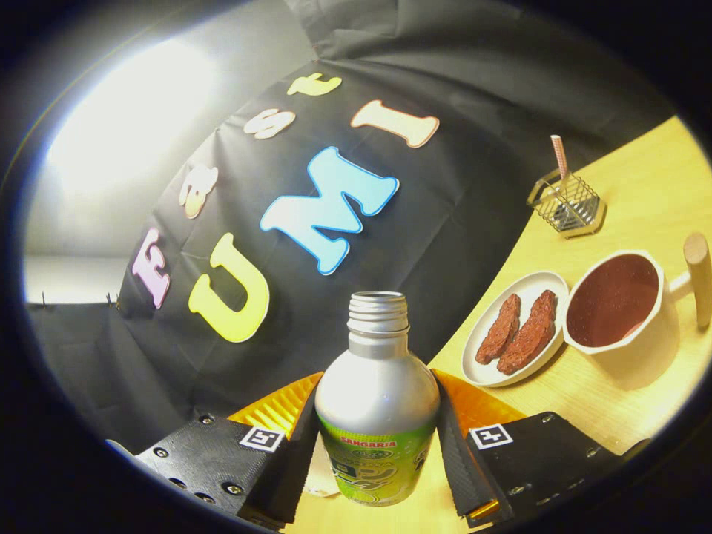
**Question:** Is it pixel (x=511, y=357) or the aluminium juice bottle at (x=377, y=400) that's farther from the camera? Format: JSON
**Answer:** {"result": "pixel (x=511, y=357)"}

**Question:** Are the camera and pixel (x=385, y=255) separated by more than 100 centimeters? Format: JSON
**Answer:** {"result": false}

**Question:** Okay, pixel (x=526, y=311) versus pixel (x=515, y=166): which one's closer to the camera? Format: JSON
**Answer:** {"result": "pixel (x=526, y=311)"}

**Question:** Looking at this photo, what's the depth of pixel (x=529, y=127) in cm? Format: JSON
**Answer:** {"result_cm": 53.8}

